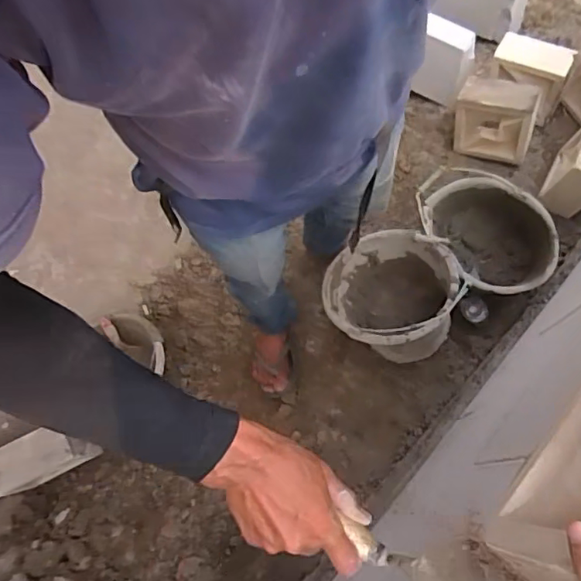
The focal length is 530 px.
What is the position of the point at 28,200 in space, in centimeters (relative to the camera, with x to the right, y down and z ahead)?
(-15.4, -5.3, 32.6)

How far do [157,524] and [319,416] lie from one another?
1.417 ft

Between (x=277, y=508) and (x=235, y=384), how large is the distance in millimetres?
972

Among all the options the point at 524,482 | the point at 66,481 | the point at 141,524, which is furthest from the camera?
the point at 66,481

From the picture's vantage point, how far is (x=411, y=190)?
4.731 feet

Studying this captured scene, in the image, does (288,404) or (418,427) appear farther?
(288,404)

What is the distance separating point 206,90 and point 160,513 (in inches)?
44.90

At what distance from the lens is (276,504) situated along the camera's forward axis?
45.3 centimetres

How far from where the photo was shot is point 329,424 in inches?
49.58

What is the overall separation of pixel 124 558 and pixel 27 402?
39.57 inches

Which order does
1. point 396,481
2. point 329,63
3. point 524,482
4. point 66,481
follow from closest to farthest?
1. point 329,63
2. point 524,482
3. point 396,481
4. point 66,481

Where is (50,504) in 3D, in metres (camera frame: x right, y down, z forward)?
(-0.577, 0.518, 1.335)

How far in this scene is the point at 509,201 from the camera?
126.9 centimetres

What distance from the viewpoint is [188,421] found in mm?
437

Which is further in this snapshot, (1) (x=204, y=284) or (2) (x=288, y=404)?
(1) (x=204, y=284)

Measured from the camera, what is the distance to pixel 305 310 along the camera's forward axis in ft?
4.66

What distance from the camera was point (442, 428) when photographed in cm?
103.7

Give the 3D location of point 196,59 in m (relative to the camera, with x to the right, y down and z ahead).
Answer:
(-0.049, -0.123, 0.287)

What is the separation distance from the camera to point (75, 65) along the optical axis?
10.05 inches

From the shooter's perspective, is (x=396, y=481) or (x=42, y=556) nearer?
(x=396, y=481)

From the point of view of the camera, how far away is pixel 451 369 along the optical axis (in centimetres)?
120.9

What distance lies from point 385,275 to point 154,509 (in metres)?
0.76

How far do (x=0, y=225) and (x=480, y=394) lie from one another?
0.91 meters
